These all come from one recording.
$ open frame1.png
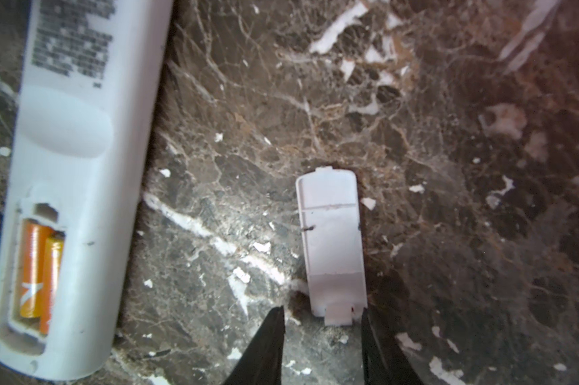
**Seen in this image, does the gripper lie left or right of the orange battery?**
right

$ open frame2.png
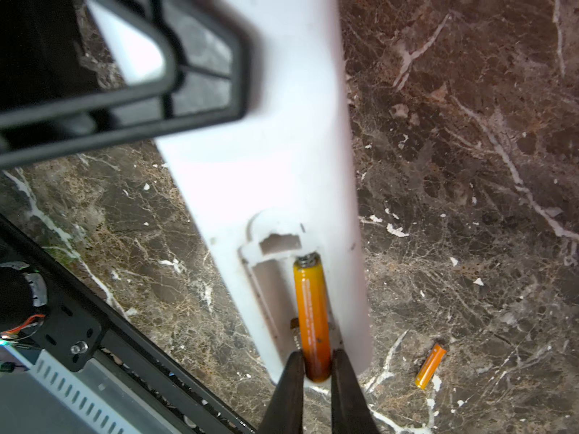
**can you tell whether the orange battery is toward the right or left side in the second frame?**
right

